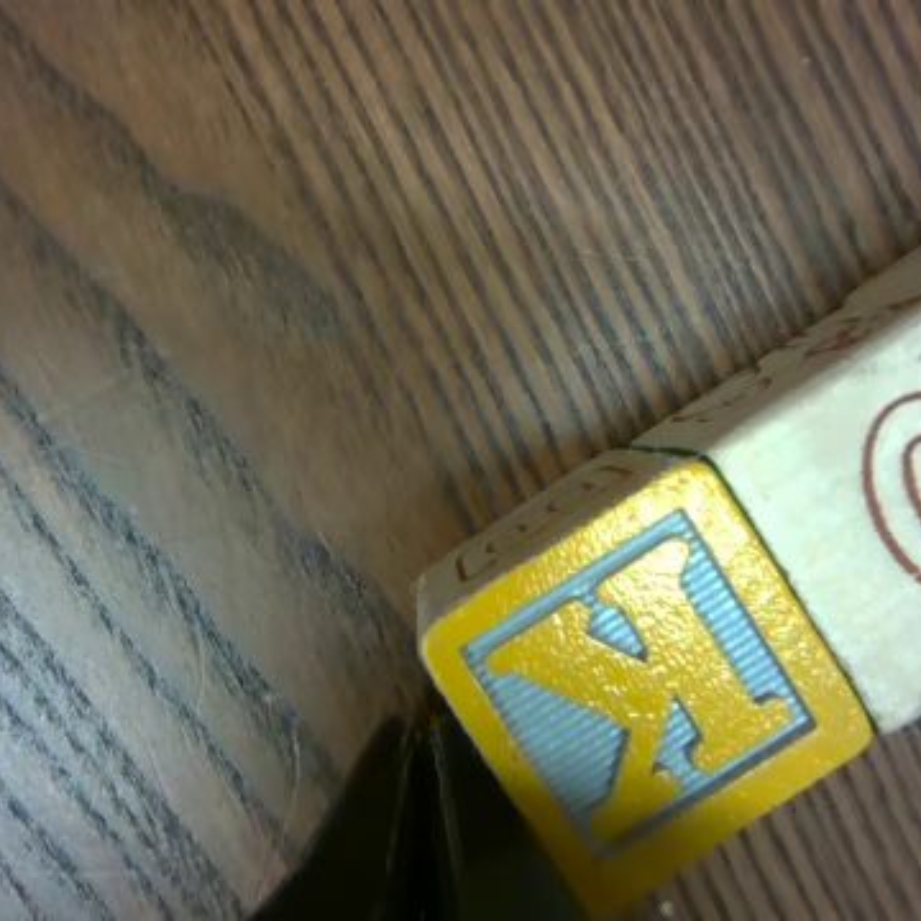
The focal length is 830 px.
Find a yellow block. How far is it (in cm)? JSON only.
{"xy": [635, 669], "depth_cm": 7.7}
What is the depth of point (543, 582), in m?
0.077
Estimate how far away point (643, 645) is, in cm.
7.7
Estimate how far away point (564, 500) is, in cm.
9.0
